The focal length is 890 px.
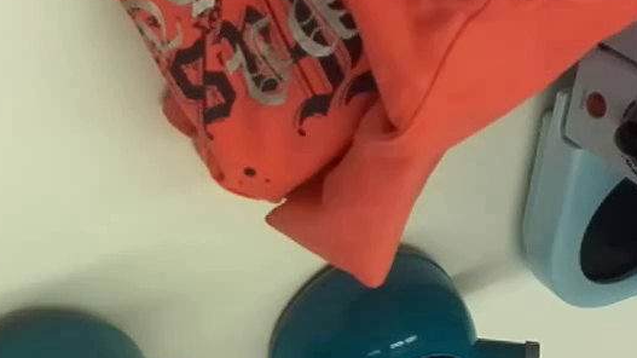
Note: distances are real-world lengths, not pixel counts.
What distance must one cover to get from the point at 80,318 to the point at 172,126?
0.354ft

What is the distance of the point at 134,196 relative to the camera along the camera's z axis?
421 mm

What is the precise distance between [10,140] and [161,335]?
0.480ft

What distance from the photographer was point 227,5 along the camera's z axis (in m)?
0.33

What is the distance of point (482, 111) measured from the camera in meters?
0.33

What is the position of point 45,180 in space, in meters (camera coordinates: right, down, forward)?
(-0.123, 0.001, 0.394)

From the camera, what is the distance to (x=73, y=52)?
1.223 ft

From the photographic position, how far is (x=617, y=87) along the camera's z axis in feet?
1.52

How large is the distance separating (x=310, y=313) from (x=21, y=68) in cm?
21.6

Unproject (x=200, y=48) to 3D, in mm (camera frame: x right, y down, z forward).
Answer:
(-45, -48, 337)

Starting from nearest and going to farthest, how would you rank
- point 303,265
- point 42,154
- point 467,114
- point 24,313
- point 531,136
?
point 467,114 → point 42,154 → point 24,313 → point 303,265 → point 531,136

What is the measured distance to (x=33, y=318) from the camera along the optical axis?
1.391 ft

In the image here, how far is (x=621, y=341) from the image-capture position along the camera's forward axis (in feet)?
2.33

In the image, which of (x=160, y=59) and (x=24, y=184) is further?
(x=24, y=184)

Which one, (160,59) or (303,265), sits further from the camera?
(303,265)

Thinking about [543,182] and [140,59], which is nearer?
[140,59]

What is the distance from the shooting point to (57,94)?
378mm

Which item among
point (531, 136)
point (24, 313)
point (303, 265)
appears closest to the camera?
point (24, 313)

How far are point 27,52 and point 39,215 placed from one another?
0.258ft

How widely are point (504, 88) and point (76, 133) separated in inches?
7.29

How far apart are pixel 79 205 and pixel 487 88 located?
7.78 inches

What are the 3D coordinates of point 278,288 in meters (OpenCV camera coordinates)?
(-0.023, 0.062, 0.498)

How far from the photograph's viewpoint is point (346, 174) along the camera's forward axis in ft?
1.11
